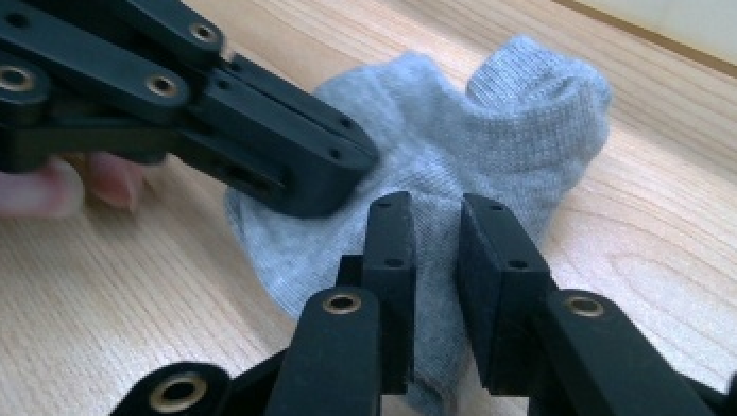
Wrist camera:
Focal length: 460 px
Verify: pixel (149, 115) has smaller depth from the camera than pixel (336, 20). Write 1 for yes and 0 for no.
1
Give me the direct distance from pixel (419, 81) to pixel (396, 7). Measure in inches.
4.0
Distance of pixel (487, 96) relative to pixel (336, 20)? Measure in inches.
4.4
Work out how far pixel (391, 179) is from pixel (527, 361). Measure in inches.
1.8
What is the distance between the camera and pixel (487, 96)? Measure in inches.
3.8
